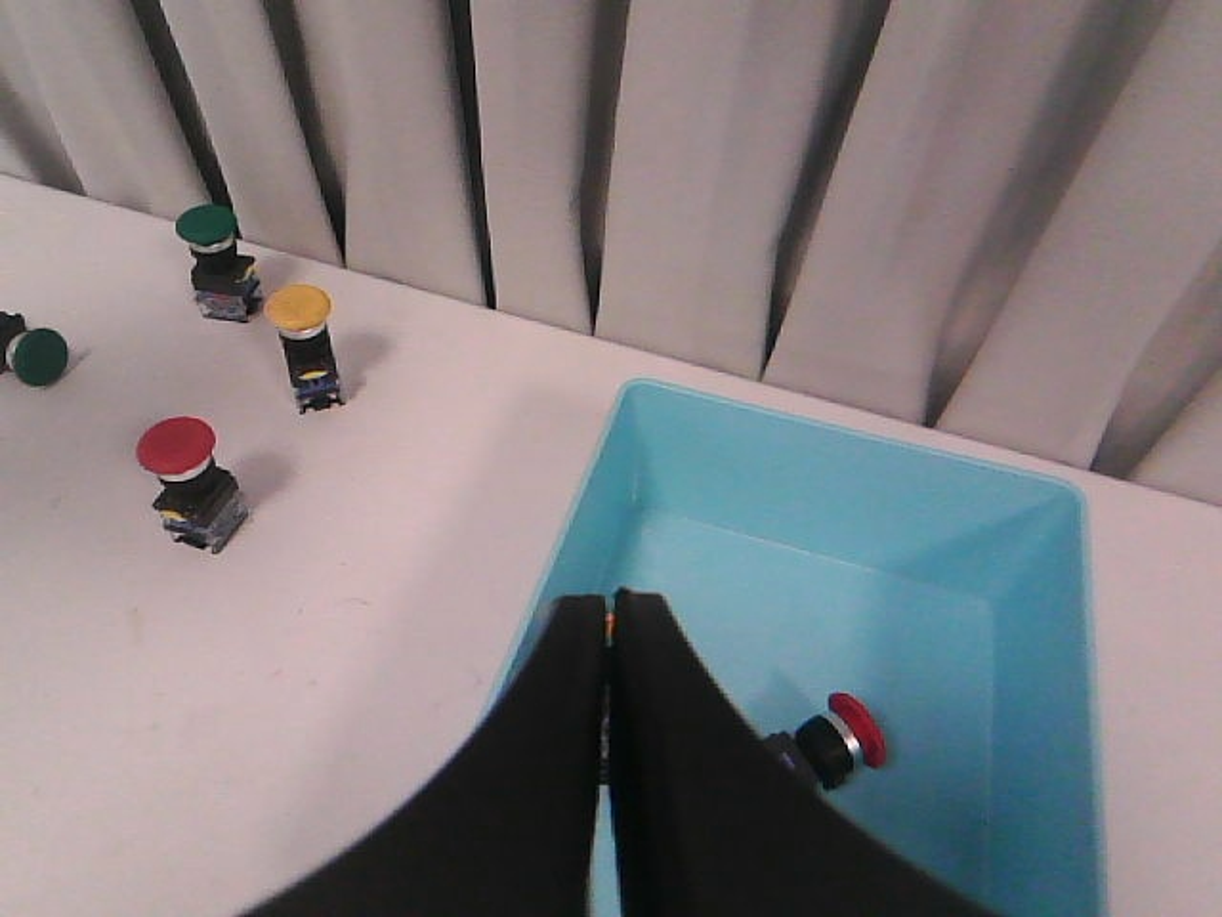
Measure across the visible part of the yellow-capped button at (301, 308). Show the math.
Real span ≈ 3.8 cm
Endpoints: (266, 308), (329, 308)
Apparent span = 329 - 266 = 63 px
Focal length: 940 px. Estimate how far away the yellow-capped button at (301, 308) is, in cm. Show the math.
Depth = focal length * real span / apparent span = 940 * 3.8 / 63 = 56.7 cm
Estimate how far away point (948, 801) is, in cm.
46.9
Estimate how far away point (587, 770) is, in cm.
7.9
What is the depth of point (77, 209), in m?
0.745
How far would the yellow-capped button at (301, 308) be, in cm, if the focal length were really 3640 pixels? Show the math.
Depth = focal length * real span / apparent span = 3640 * 3.8 / 63 = 219.6 cm
